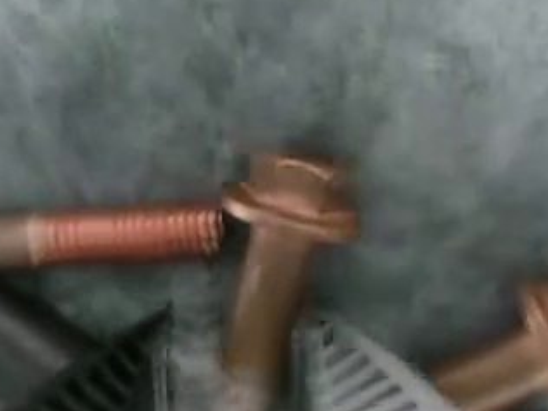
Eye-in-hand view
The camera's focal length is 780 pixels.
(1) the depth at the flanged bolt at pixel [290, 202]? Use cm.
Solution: The depth is 10 cm.
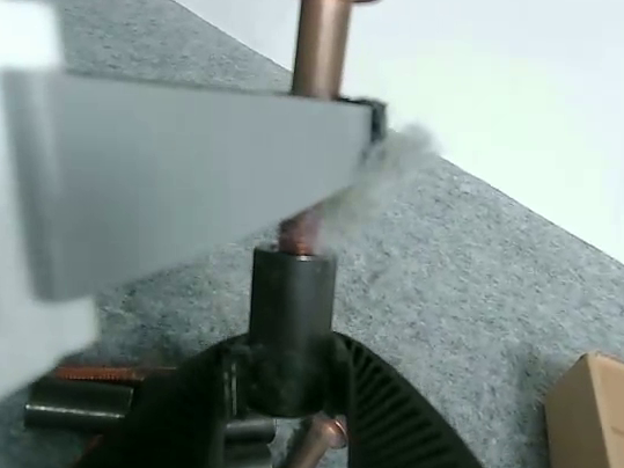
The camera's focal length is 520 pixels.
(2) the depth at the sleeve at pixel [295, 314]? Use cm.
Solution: The depth is 12 cm.
